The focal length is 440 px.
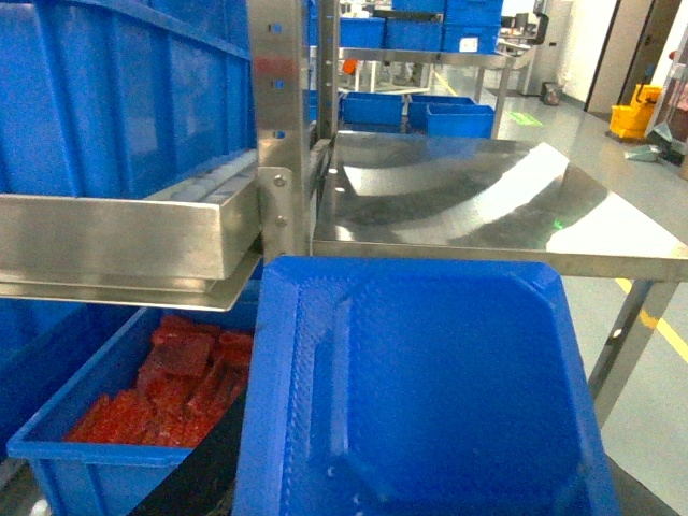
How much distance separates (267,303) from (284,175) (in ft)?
1.422

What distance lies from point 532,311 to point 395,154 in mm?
979

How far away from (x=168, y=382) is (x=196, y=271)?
56.9 cm

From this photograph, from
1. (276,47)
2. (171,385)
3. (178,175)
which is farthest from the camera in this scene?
(171,385)

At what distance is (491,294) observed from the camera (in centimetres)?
6.6

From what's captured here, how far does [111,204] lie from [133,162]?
0.188 ft

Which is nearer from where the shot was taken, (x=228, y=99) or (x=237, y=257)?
(x=237, y=257)

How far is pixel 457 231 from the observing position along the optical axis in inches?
26.37

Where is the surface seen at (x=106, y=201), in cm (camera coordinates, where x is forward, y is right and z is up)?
(35.2, -20.0, 5.6)

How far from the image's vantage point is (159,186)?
44.2cm

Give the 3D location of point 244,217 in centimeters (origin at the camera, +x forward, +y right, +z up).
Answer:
(44.1, -11.0, 5.3)

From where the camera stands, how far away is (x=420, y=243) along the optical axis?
631 mm

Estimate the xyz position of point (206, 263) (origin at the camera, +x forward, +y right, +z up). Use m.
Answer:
(0.379, -0.128, 0.005)

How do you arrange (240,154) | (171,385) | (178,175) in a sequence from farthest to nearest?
1. (171,385)
2. (240,154)
3. (178,175)

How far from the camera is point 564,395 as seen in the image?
0.196ft

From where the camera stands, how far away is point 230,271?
40.1cm

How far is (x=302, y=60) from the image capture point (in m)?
0.427

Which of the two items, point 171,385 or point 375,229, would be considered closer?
point 375,229

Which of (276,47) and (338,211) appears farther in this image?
(338,211)

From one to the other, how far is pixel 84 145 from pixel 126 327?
2.142 feet

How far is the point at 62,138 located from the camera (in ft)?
1.109

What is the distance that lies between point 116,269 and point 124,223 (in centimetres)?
4.5

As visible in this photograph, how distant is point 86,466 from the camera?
0.615m
